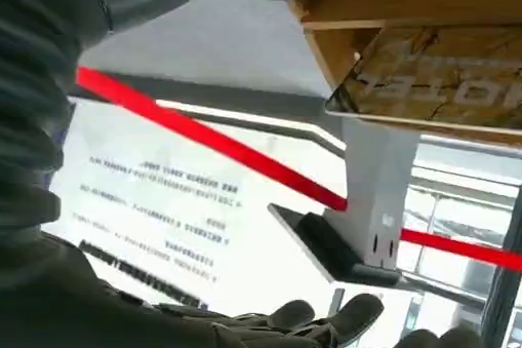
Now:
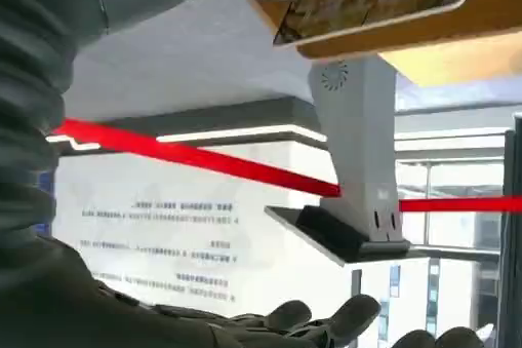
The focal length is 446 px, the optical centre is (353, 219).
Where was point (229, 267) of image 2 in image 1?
[218, 248]
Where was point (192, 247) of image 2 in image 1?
[187, 220]
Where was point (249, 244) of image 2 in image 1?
[244, 231]
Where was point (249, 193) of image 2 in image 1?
[257, 182]
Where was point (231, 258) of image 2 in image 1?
[223, 239]
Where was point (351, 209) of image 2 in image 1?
[352, 227]
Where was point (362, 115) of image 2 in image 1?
[386, 137]
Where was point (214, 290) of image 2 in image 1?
[199, 266]
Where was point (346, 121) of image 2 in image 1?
[369, 145]
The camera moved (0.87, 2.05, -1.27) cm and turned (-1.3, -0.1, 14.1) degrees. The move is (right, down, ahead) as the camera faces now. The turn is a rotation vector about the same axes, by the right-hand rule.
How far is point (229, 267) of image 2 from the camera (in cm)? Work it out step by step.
Same point in image 1: (218, 248)
Lens distortion: small
With the camera's turn undone = (218, 248) rotated by (1.3, 0.1, -14.1) degrees = (229, 270)
Shift in y = 270 − 267 = 3 px, too small to triangulate
Depth by eye ≈ 316.9 cm
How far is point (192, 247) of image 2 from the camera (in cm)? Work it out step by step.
Same point in image 1: (187, 220)
Lens distortion: small
With the camera's turn undone = (187, 220) rotated by (1.3, 0.1, -14.1) degrees = (192, 250)
Shift in y = 250 − 247 = 3 px, too small to triangulate
Depth by eye ≈ 332.5 cm
